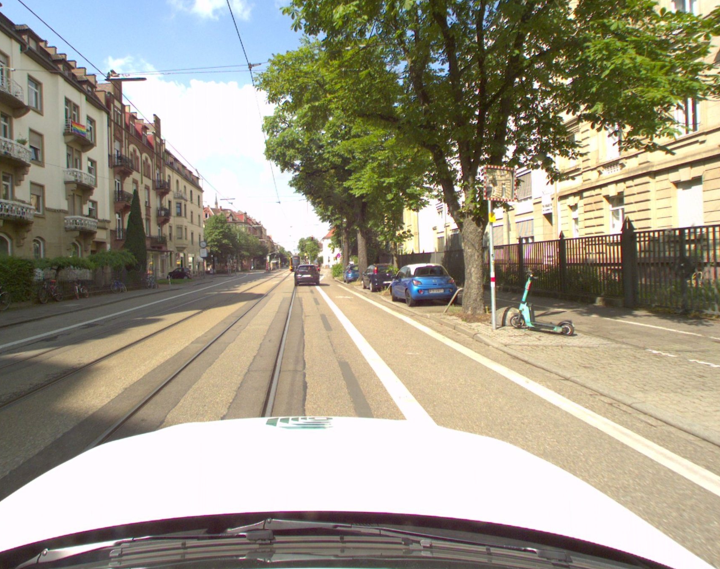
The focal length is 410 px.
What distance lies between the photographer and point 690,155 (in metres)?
17.0

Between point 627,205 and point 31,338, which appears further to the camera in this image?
point 627,205

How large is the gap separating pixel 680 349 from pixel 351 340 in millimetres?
5178

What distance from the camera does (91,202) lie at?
31.3 metres

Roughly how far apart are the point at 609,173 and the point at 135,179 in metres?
40.7

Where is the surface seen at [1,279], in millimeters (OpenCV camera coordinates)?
(-13510, -134, 13435)

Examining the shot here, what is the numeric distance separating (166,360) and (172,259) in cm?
5166

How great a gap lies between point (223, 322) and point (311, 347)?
13.6 feet

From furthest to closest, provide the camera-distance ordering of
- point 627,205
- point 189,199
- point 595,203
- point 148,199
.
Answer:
point 189,199, point 148,199, point 595,203, point 627,205

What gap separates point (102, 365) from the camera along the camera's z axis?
5987 millimetres

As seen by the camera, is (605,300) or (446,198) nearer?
(446,198)

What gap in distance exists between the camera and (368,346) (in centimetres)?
768

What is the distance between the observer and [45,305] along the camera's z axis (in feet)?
50.9

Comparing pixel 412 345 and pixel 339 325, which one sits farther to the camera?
pixel 339 325

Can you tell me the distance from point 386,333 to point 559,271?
28.3 ft

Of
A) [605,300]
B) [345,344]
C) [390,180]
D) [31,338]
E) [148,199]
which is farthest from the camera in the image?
[148,199]

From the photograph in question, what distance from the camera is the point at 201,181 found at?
2763 inches

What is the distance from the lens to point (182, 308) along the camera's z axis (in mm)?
14512

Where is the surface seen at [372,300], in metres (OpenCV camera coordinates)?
(0.37, 0.64, 17.68)

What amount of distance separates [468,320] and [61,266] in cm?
2202

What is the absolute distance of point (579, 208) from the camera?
926 inches

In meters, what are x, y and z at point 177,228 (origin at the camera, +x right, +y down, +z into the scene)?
(-25.73, -7.63, 53.59)

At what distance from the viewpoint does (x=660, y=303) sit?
12.0m
